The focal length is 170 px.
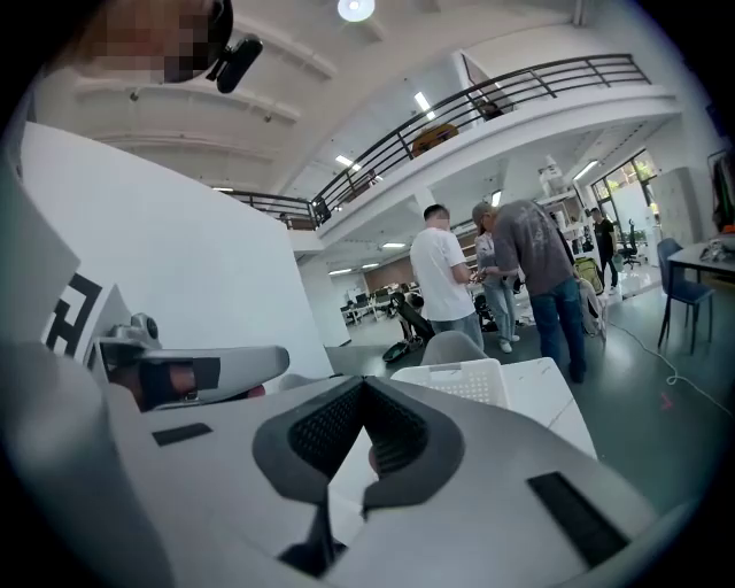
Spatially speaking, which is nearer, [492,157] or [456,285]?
[456,285]

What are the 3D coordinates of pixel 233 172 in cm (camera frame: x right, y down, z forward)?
(-437.0, -393.2, 421.4)

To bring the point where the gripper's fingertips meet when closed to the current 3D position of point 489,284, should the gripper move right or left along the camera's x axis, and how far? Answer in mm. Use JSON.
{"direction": "right", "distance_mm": 1375}

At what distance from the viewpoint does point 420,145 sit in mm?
2525

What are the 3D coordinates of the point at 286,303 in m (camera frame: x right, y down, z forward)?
(-0.664, 0.097, 1.367)

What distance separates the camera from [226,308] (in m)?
0.94

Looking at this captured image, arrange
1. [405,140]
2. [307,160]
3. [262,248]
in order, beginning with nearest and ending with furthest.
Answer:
[262,248]
[405,140]
[307,160]

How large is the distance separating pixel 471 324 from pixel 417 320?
2.226 ft

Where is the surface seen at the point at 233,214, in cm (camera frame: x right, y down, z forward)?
(-105.0, -61.7, 111.1)

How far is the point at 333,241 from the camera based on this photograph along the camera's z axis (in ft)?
12.08

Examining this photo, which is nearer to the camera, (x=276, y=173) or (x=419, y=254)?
(x=419, y=254)

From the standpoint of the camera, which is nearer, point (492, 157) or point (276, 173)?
point (492, 157)

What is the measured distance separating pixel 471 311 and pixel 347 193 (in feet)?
11.97

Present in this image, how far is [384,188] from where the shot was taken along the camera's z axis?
2.65 metres

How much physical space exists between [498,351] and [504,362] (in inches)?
10.05

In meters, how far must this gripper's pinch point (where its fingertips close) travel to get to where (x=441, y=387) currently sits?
0.41

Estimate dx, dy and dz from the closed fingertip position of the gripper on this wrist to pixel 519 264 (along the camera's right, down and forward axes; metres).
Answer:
(1.072, -0.244, 0.867)

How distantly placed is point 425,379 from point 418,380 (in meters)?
0.02

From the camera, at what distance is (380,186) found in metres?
2.66

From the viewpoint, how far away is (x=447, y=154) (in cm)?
199.0

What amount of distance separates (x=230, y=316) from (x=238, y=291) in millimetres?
187

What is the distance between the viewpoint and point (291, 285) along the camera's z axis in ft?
4.82

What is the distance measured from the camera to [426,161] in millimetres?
2145

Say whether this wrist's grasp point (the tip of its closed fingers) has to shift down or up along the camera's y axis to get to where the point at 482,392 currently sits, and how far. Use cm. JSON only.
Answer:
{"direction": "down", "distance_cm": 19.0}

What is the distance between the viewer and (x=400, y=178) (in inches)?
96.26

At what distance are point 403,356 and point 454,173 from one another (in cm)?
287.9

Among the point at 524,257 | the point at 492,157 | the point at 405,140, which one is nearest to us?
the point at 524,257
